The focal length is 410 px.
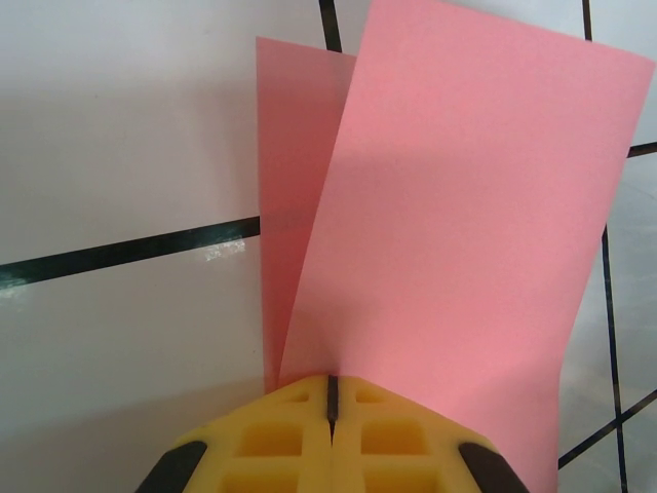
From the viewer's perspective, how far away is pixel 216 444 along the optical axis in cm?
6.4

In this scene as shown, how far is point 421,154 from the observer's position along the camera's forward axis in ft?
0.297

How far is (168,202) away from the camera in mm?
77

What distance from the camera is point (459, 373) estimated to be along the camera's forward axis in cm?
10.7

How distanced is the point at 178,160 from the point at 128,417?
4.9 cm

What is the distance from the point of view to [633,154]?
0.150 meters

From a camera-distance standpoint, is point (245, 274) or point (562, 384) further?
point (562, 384)

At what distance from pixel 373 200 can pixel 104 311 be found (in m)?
0.057

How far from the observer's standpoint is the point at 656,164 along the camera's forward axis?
15.8 centimetres

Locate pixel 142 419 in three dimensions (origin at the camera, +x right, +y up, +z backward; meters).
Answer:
(-0.035, -0.033, -0.077)

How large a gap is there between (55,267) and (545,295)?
12.0cm

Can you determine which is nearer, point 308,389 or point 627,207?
point 308,389

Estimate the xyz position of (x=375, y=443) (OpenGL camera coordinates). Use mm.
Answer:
(9, -35, -72)

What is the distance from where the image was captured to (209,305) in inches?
3.22

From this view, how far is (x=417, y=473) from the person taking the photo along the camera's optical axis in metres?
0.058

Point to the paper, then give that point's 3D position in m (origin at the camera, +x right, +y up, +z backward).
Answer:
[463,205], at (0.033, 0.010, -0.098)

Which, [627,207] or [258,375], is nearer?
[258,375]

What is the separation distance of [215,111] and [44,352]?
0.176 ft
